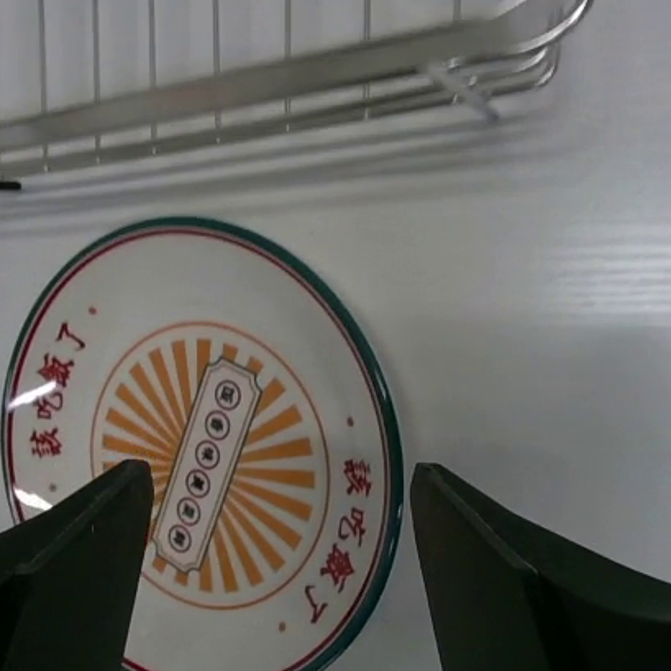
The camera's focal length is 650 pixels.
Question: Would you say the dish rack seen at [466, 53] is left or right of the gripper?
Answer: right

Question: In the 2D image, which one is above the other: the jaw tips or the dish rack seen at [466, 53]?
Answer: the dish rack seen at [466, 53]

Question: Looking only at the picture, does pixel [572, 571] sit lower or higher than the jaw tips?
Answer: lower

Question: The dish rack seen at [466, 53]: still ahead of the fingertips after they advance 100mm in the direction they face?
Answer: no

